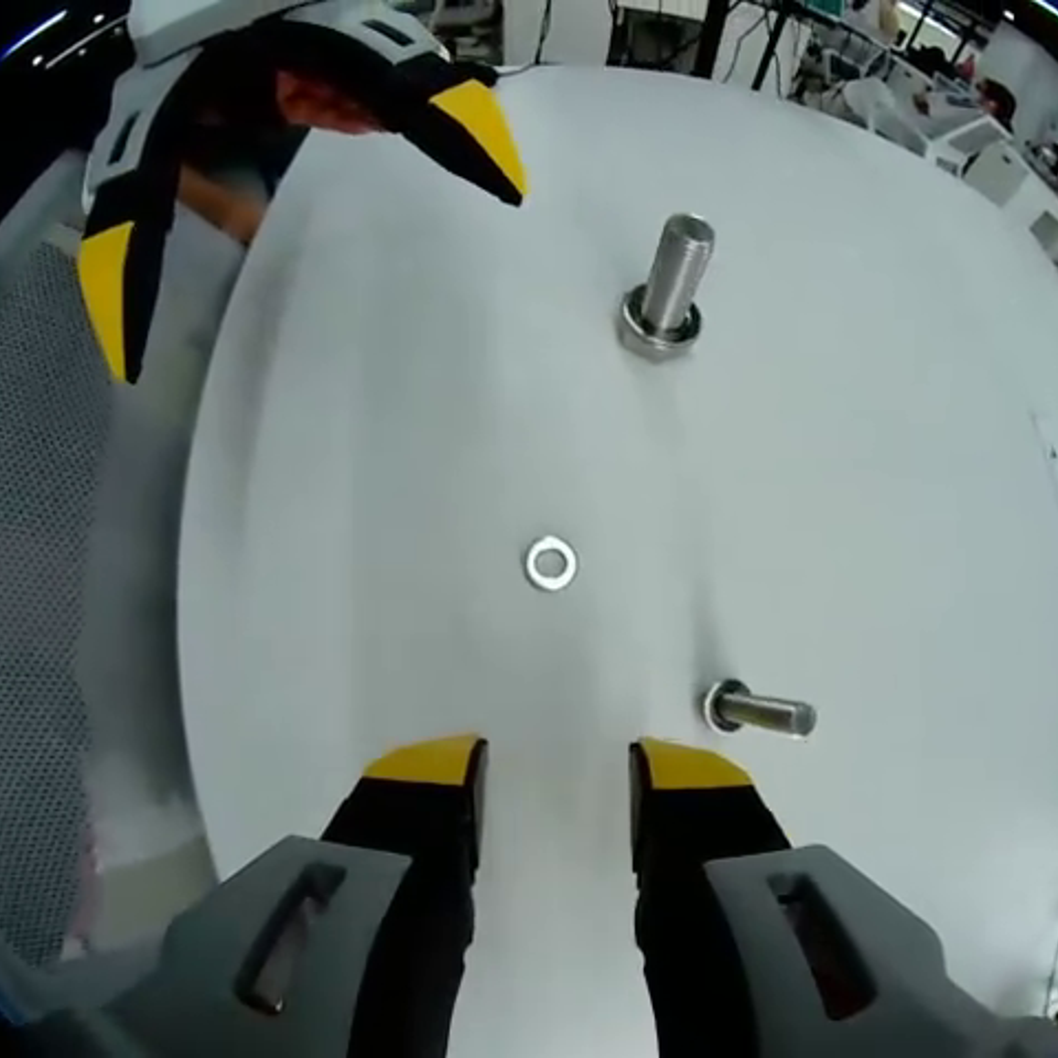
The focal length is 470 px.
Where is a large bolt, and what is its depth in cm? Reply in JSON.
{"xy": [662, 320], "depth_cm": 17.5}
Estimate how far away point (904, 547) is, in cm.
17.4
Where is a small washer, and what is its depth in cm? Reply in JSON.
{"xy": [549, 545], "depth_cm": 17.1}
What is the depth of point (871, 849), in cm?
13.8
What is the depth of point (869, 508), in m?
0.178
